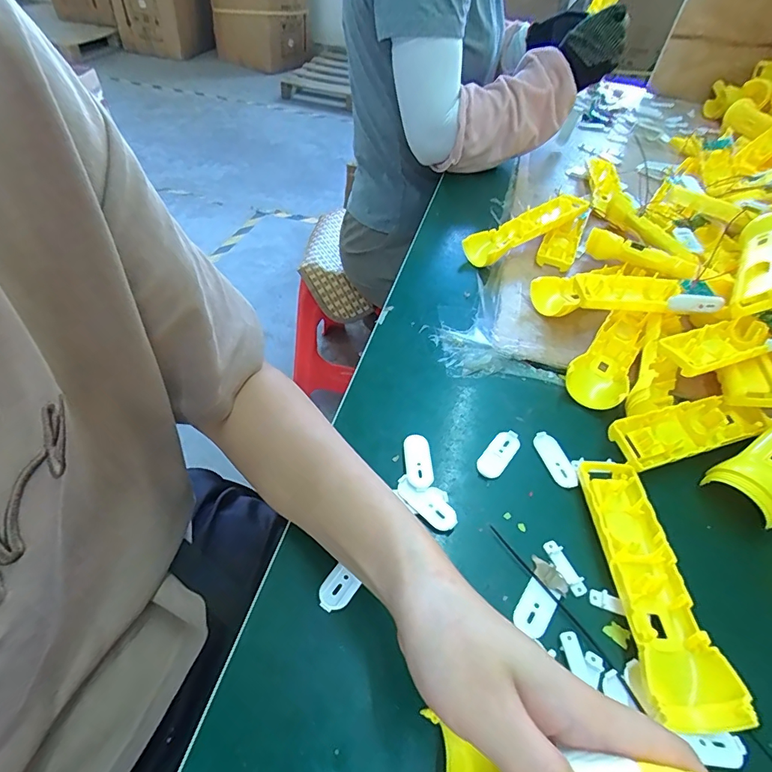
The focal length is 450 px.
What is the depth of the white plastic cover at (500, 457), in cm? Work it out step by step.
Opposite edges: (515, 432), (482, 476)
Real size ≈ 4.4 cm
Size in pixels = √((515 - 482)² + (476 - 432)²) = 55 px
Depth = focal length × real size / size in pixels = 450 × 4.4 / 55 = 36.0 cm
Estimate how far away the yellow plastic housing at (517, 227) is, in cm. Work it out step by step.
Opposite edges: (466, 257), (583, 198)
Real size ≈ 16.3 cm
Size in pixels = √((583 - 466)² + (257 - 198)²) = 131 px
Depth = focal length × real size / size in pixels = 450 × 16.3 / 131 = 56.0 cm
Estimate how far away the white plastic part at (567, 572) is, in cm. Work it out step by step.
Opposite edges: (547, 541), (584, 595)
Real size ≈ 4.4 cm
Size in pixels = √((584 - 547)² + (595 - 541)²) = 65 px
Depth = focal length × real size / size in pixels = 450 × 4.4 / 65 = 30.5 cm
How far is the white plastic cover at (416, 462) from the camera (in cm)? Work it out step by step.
Opposite edges: (413, 434), (422, 490)
Real size ≈ 4.4 cm
Size in pixels = √((422 - 413)² + (490 - 434)²) = 57 px
Depth = focal length × real size / size in pixels = 450 × 4.4 / 57 = 34.7 cm
